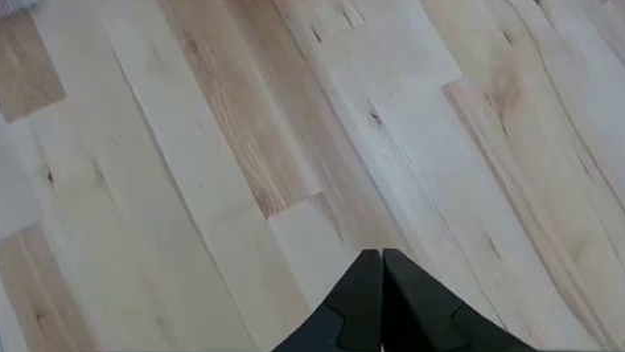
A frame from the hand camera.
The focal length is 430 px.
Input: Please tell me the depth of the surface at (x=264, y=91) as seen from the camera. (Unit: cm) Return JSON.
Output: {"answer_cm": 31.5}
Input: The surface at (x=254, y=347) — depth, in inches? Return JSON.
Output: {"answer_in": 11.1}
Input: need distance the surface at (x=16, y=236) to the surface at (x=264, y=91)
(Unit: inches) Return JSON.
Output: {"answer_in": 7.8}
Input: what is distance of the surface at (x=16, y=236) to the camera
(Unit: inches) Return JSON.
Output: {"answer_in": 11.9}
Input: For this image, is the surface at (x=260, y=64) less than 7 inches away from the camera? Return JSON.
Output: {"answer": false}
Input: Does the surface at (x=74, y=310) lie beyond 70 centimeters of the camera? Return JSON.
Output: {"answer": false}
